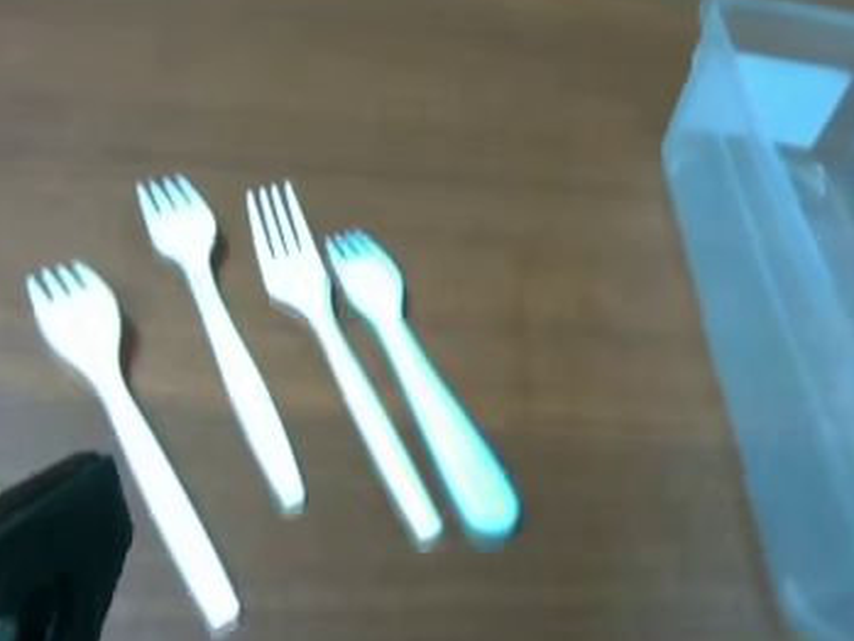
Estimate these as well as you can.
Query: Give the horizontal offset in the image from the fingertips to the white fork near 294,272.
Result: Seen from the wrist camera, the white fork near 294,272 is offset from the fingertips by 9 centimeters left.
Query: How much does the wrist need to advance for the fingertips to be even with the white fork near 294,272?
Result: Depth-wise, along the approach, the white fork near 294,272 lies in front of the fingers by 23 centimeters.
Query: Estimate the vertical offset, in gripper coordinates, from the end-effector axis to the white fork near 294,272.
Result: The gripper's vertical error to the white fork near 294,272, expressed in its own frame, is 11 centimeters down.
